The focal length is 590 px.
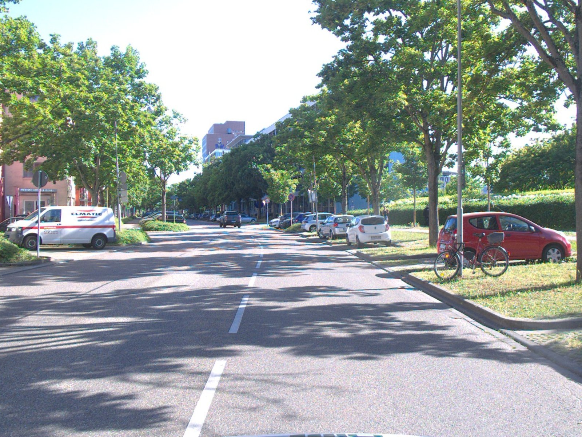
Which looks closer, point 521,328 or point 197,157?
point 521,328

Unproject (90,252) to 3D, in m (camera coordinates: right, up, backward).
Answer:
(-8.91, -1.42, -26.33)

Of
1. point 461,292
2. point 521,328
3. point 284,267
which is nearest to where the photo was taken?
point 521,328

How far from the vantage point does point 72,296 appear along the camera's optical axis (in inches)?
466

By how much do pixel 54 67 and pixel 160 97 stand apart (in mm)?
16853

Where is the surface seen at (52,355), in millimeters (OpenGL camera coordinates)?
(-2704, -1477, -6734)

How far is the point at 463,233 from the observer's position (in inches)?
528

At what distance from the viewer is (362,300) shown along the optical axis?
10754mm

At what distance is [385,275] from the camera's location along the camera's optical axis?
15.6m

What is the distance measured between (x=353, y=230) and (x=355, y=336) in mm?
21468

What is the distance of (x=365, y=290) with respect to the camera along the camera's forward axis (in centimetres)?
1230

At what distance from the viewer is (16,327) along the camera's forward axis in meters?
8.51

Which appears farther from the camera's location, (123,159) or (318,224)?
(318,224)

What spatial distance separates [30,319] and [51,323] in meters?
0.60

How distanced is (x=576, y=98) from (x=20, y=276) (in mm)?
14165

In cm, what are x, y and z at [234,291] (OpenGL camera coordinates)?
(-116, -141, -1199)

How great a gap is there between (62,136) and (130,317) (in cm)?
2458

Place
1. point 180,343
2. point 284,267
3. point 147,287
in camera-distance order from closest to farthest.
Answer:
point 180,343
point 147,287
point 284,267

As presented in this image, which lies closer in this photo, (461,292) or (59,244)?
(461,292)

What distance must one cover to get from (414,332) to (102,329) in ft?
14.1

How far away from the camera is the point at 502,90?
61.5 ft

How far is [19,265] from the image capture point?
18.8 metres

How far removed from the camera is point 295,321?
28.2 ft
